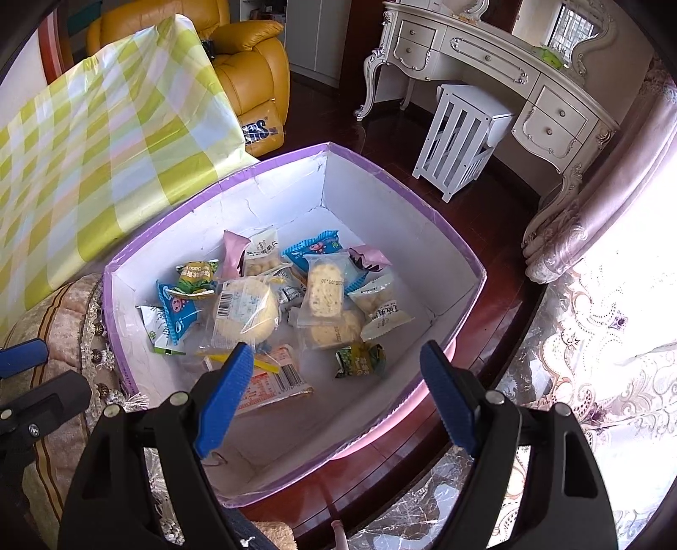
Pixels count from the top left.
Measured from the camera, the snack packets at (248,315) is 23.4 cm away.
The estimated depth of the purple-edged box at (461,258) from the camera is 24.2 cm.
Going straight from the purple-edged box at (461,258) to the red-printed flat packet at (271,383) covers 21.9 cm.
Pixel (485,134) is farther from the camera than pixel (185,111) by 49.9 cm.
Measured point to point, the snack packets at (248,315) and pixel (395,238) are 19.2 cm apart.
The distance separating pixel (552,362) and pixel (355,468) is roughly 68.4 cm.
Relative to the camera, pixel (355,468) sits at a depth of 59.7 cm.
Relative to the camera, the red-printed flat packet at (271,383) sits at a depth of 21.6 cm.
